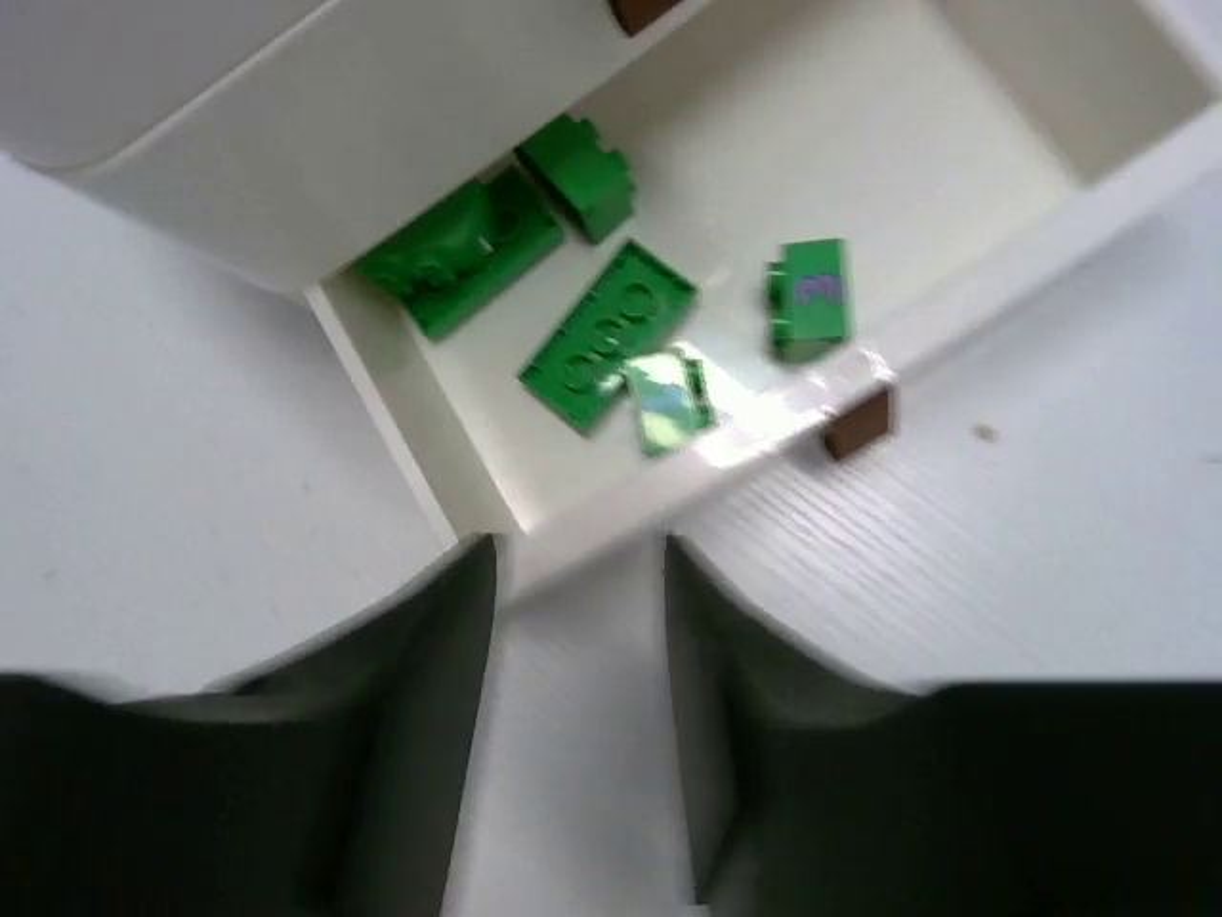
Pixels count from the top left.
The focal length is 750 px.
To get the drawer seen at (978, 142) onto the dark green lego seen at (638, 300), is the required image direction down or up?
down
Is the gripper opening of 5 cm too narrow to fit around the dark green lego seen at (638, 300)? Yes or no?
No
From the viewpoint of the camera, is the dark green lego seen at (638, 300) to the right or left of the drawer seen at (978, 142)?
left
